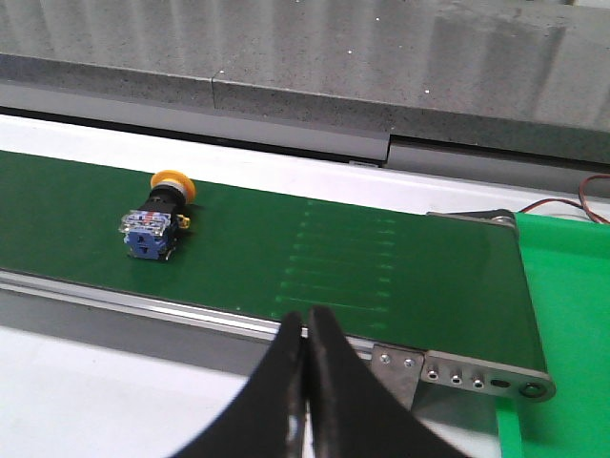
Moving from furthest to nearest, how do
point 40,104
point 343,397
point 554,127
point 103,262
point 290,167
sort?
point 40,104
point 290,167
point 554,127
point 103,262
point 343,397

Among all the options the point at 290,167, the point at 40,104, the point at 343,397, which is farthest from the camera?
the point at 40,104

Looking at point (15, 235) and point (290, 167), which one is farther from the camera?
point (290, 167)

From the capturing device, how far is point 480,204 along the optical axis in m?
0.560

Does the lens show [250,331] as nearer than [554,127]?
Yes

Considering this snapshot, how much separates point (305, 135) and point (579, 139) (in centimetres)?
31.6

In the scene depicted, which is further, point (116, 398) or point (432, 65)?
point (432, 65)

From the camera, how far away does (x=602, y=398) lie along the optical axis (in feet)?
1.182

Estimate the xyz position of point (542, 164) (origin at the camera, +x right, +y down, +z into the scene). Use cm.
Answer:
(29.1, -6.4, 57.3)

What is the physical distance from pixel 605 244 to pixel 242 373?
382 mm

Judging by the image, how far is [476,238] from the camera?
0.399 meters

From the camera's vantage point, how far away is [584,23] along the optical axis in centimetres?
86.9

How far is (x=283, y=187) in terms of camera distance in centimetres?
57.2

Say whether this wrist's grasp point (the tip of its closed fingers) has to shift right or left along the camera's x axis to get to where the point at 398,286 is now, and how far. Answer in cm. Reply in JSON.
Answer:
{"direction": "right", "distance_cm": 6.9}

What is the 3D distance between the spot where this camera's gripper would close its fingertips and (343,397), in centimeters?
4.2

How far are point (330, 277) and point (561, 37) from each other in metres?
0.685

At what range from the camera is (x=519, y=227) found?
48.8 cm

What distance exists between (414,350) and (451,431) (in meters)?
0.080

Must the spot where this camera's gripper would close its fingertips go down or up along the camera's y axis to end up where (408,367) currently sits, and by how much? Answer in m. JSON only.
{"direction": "down", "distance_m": 0.068}

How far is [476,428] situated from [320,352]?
12.03 inches

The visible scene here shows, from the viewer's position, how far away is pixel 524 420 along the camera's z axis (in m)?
0.345

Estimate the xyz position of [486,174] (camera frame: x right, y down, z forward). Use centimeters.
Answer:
(23.3, -5.5, 59.7)

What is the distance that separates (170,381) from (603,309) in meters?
0.386

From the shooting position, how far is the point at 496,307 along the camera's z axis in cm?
33.9

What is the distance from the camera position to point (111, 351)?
38.4 centimetres

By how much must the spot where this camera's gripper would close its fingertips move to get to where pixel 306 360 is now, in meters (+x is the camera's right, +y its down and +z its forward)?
(-0.002, -0.004, -0.025)

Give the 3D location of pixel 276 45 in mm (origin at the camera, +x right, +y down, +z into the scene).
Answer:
(-37, -251, 686)
